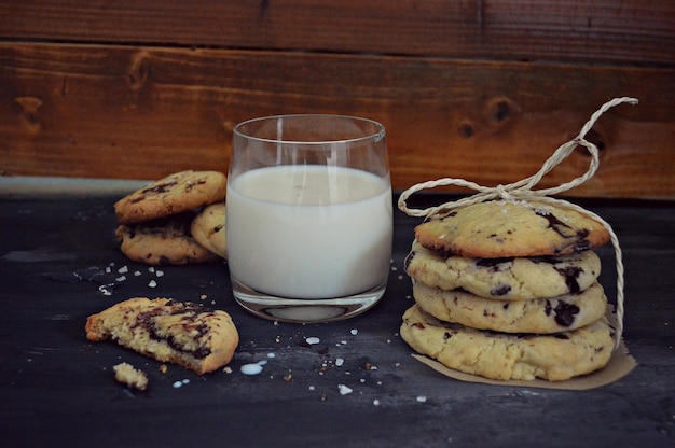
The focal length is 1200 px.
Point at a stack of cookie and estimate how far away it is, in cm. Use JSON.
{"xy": [509, 291], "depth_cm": 52.4}
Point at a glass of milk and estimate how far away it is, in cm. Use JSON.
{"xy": [310, 215], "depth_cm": 56.7}
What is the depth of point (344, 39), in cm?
78.3
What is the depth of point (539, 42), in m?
0.779
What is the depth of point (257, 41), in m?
0.786
